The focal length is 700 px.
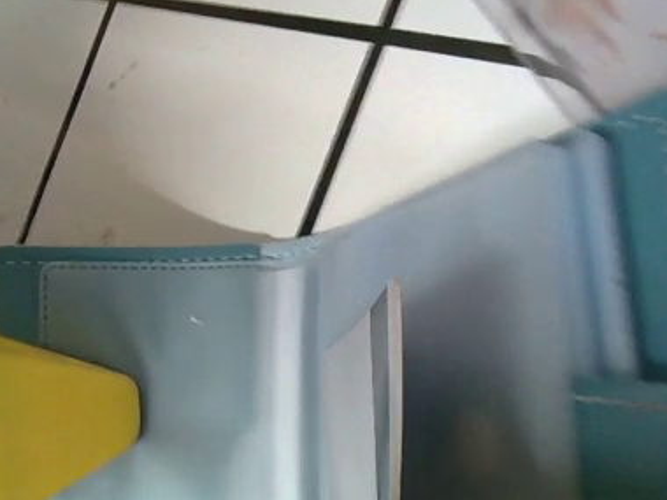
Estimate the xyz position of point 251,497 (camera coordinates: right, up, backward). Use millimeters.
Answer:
(-16, -50, -137)

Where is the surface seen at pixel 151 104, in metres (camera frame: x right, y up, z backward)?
(-0.049, 0.039, -0.196)

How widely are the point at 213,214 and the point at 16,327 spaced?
2.00 inches

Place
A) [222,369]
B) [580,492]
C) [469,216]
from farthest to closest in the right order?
[222,369] → [469,216] → [580,492]

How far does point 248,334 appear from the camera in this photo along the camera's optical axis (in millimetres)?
148

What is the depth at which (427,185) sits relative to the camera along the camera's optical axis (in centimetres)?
14.2

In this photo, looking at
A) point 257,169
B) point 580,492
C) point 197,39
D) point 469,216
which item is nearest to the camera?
point 580,492

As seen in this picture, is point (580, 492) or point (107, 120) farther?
point (107, 120)

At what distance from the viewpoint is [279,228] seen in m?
0.16

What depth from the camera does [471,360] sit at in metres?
0.11

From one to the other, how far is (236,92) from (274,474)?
96 mm

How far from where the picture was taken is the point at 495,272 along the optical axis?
109 millimetres

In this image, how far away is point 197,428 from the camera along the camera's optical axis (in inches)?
5.80

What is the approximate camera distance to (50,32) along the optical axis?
23.2cm

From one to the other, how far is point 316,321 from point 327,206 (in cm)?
2.8

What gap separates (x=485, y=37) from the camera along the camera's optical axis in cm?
14.4

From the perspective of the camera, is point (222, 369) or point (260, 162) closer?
point (222, 369)

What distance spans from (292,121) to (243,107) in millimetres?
17

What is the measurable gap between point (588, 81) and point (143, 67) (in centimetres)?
12.8

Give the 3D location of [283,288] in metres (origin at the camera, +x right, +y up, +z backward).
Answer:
(-0.010, -0.008, -0.147)

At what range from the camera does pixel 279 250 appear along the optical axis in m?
0.15

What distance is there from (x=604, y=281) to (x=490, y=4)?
0.07 m

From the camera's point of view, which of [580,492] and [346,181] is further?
[346,181]
